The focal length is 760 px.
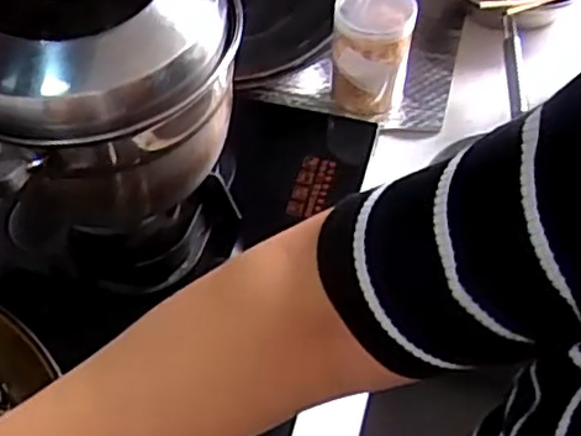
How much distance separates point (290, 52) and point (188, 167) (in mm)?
391

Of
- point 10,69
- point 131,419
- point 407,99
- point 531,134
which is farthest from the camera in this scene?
point 407,99

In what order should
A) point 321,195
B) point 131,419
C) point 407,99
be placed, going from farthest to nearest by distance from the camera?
point 407,99 > point 321,195 > point 131,419

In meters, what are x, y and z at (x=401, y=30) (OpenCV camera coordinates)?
(0.129, -0.218, 0.891)

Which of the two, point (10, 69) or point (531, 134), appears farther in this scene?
point (10, 69)

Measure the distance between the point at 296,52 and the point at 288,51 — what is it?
1.6cm

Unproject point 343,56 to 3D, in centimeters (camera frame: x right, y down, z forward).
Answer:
(6.5, -19.8, 93.4)

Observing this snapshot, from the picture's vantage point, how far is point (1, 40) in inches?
22.64

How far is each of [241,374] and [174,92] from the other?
1.012 ft

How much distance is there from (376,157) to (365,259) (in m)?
0.585

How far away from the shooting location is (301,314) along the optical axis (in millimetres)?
377

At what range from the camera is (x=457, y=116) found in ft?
3.084

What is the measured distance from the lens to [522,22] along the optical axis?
1.030 metres

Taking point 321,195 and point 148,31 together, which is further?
point 321,195

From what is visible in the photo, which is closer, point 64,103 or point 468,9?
point 64,103

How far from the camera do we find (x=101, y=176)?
2.088 feet

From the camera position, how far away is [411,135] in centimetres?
94.4

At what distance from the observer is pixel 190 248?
781 millimetres

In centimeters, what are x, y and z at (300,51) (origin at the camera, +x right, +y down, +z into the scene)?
(1.3, -22.3, 101.8)

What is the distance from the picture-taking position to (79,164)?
631mm

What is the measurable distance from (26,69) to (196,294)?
27.6cm

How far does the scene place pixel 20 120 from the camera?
1.913 ft

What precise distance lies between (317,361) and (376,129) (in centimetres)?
60.4
